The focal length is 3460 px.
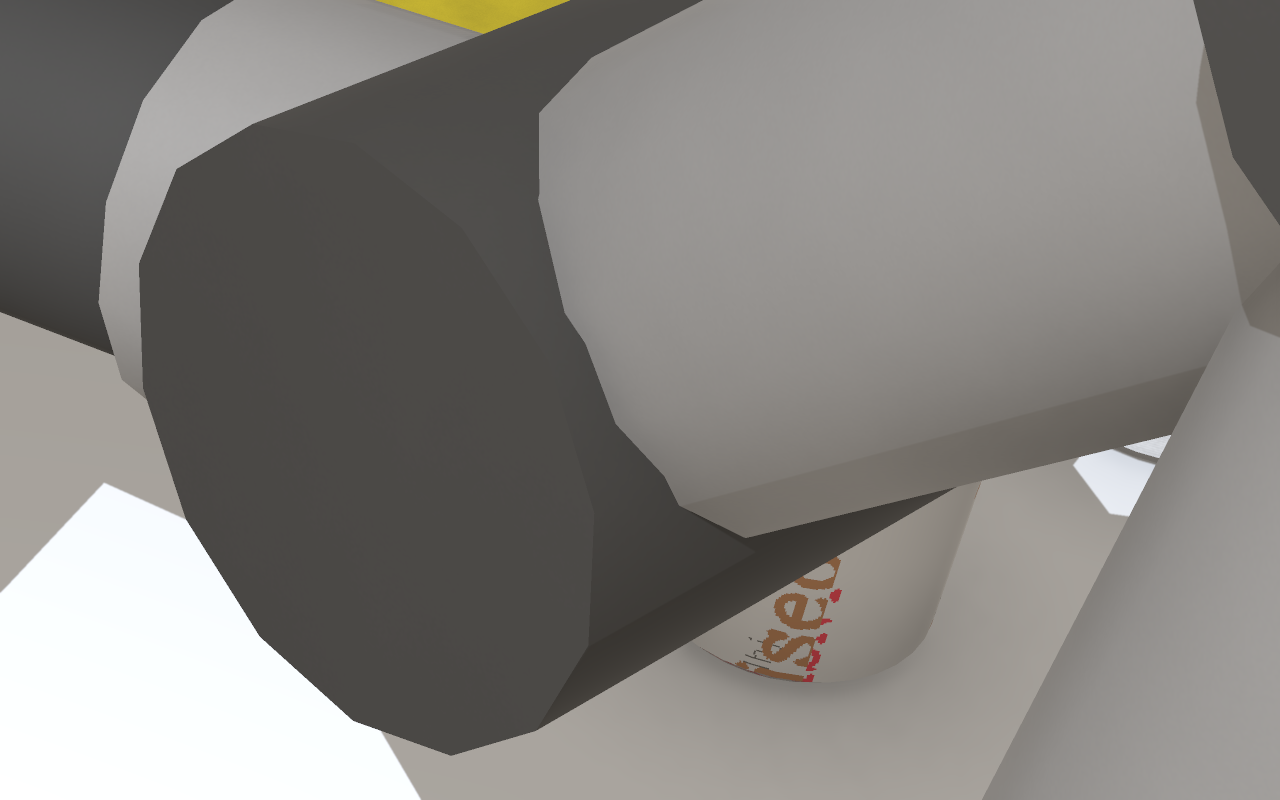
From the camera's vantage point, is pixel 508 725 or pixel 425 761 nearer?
pixel 508 725

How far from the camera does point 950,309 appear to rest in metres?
0.403

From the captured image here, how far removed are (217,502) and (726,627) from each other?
0.666ft

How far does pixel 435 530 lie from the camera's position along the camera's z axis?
0.497 metres

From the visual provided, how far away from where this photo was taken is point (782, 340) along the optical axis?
1.420 feet

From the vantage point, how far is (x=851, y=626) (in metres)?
0.712

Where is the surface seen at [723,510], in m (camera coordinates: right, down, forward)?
(0.012, 0.015, 0.485)

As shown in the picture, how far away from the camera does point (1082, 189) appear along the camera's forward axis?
375 millimetres

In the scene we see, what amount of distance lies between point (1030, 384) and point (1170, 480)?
3.2 cm

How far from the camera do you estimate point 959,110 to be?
0.389 metres

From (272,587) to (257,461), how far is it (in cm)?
2.2

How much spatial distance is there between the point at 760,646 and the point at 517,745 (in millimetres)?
56

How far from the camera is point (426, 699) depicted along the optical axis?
1.683 feet

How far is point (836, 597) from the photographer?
2.315 feet

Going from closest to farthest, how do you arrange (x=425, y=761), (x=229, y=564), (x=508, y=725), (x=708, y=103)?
(x=708, y=103) → (x=508, y=725) → (x=229, y=564) → (x=425, y=761)

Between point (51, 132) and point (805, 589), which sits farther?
point (805, 589)

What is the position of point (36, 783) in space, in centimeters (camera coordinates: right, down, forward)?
(-11.6, 7.4, 66.4)

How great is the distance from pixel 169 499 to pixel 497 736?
0.802 ft

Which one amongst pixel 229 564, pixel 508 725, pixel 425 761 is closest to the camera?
pixel 508 725

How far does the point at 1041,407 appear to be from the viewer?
410 mm

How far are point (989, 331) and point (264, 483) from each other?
157 mm

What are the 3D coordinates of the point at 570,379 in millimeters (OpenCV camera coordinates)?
(-9, -3, 468)
